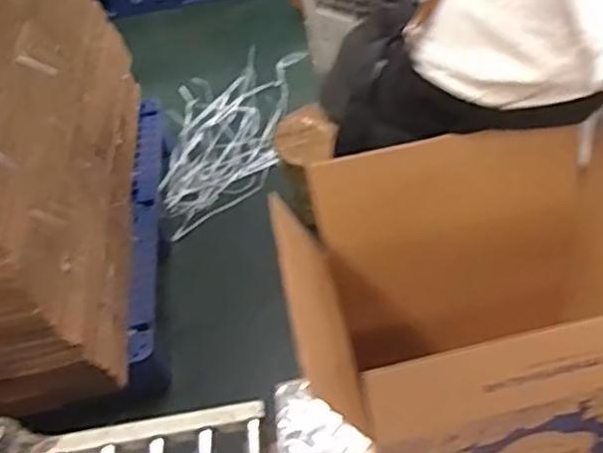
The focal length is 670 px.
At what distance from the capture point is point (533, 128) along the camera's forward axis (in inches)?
30.59

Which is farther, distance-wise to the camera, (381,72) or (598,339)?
(381,72)

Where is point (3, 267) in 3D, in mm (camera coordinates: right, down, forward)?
(-505, 70, 1290)

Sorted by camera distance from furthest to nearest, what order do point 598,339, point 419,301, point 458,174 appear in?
1. point 419,301
2. point 458,174
3. point 598,339

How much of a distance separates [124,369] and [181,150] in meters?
1.08

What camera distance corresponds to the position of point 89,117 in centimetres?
190.2

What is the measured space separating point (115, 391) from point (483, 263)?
41.85 inches

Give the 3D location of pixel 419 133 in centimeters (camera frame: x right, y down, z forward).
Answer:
(14.4, -11.2, 78.8)

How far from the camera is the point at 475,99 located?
702mm

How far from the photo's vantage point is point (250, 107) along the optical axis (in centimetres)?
266.8

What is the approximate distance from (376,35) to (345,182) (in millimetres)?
192

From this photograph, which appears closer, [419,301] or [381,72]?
[381,72]

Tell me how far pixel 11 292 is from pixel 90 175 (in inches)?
20.18

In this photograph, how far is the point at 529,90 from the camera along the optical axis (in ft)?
2.19

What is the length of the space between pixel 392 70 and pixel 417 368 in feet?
1.30

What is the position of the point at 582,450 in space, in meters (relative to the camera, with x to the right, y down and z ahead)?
(0.344, 0.273, 0.776)

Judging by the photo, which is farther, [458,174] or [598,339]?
[458,174]

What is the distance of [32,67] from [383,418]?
1248 millimetres

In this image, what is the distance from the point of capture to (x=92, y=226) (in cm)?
165.7

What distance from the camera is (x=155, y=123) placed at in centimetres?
251.2

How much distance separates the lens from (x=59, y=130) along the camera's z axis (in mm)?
1664

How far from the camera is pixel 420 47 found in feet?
2.46

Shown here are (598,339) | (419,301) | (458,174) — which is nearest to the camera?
(598,339)
